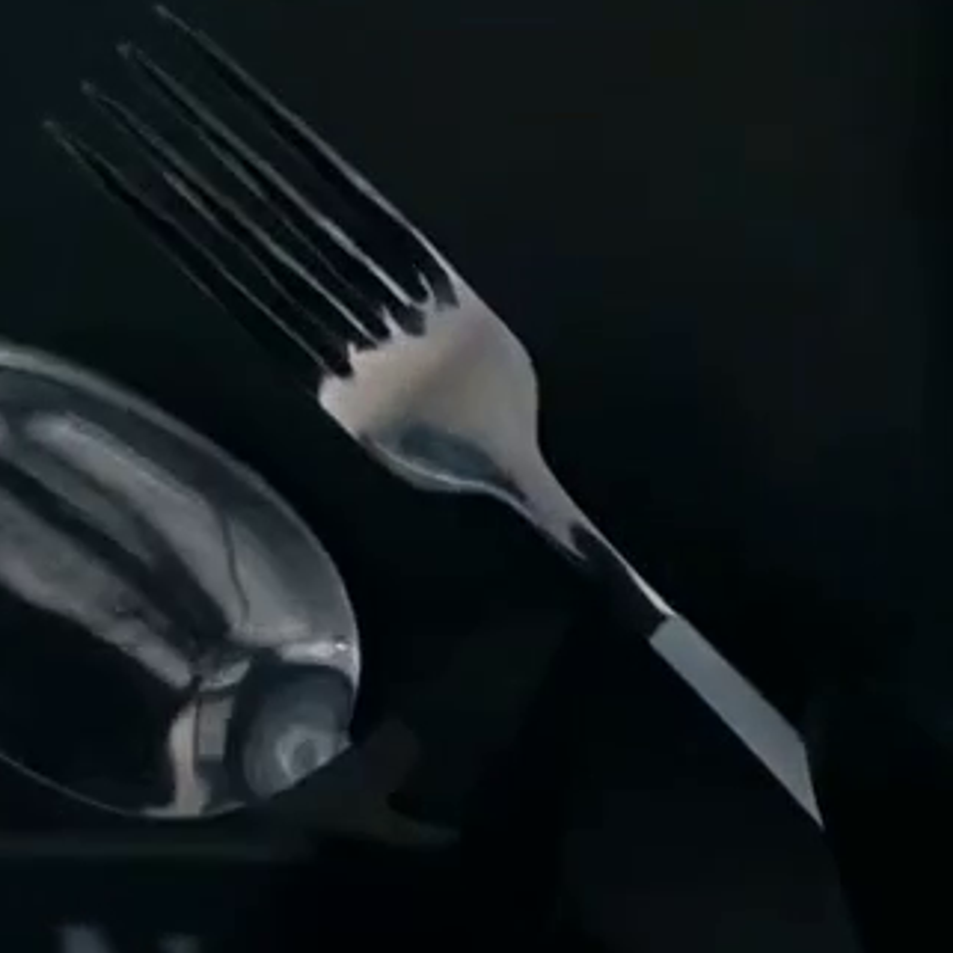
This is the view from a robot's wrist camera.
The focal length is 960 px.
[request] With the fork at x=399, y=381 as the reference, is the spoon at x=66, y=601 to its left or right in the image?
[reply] left
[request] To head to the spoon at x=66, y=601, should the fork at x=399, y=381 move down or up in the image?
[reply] down
